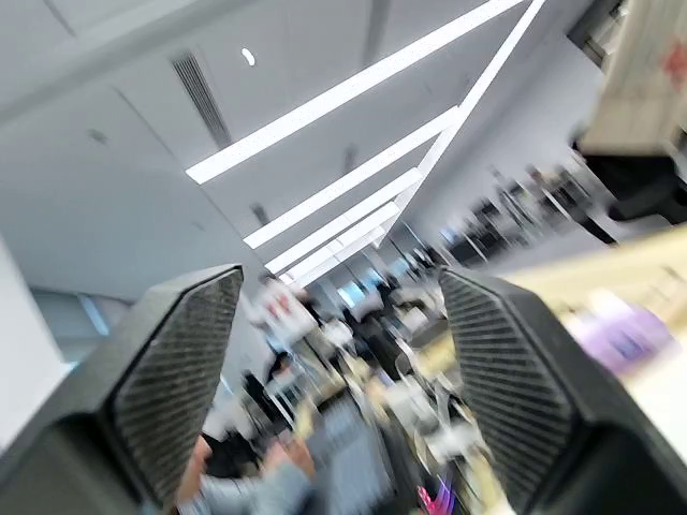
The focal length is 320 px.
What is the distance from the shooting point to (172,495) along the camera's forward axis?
0.06 m

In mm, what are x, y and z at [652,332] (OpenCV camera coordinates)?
(455, 98, 472)

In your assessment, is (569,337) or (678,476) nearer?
(678,476)

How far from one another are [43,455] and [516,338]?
2.98 inches

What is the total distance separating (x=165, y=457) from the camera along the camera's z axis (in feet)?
0.20

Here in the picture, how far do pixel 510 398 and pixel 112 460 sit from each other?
0.231 feet

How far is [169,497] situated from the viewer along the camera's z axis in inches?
2.41

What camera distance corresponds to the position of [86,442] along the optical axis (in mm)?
47

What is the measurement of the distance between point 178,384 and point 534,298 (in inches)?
2.91

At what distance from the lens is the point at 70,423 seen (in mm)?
45

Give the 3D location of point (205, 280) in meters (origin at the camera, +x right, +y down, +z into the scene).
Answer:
(-0.032, 0.004, 0.077)

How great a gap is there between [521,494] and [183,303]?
0.246 feet

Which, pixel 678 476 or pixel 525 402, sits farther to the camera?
pixel 525 402

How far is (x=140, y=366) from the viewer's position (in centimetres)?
5.4

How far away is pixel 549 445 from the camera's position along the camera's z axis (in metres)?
0.05

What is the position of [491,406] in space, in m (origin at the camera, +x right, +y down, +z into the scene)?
(0.033, 0.031, 0.071)

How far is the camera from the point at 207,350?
0.248 feet

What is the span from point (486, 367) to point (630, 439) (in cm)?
3.0

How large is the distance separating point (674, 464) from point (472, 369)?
41 millimetres

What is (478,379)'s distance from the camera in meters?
0.08
